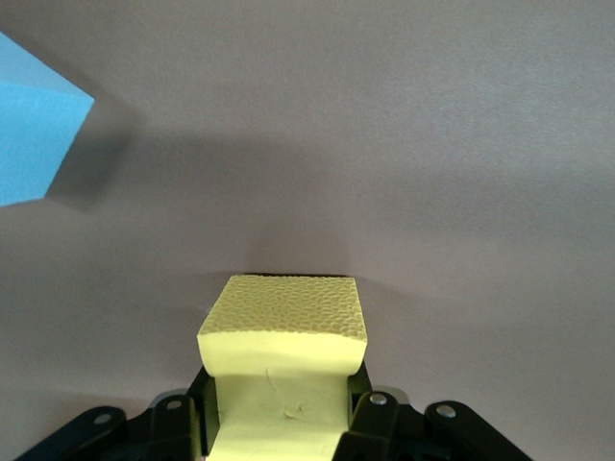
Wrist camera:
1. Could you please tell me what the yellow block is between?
The black gripper's fingers
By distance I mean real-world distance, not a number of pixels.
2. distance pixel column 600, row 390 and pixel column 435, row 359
9.0 cm
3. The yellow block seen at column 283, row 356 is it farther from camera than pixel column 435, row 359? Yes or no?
no
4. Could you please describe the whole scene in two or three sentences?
A black gripper at the bottom of the view is holding a yellow, foam-like block with a textured face. Part of a light blue block is visible at the left edge. Both are seen against a plain grey surface with soft shadows.
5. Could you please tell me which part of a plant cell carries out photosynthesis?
The chloroplast
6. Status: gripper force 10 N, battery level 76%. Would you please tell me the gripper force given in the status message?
The gripper force is 10 N.
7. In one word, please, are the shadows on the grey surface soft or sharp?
Soft
